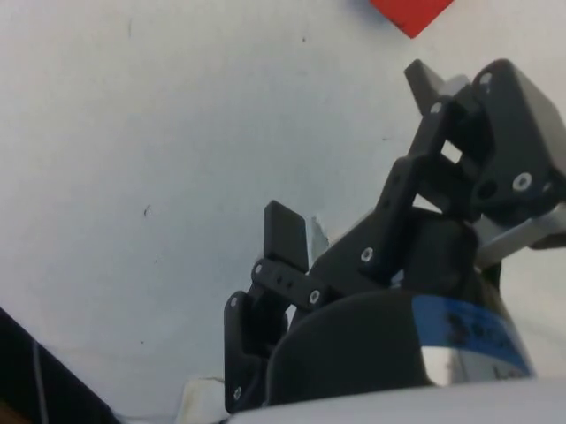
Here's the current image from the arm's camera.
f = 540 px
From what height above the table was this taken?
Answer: 36.9 cm
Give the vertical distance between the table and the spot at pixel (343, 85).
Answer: 0.0 cm
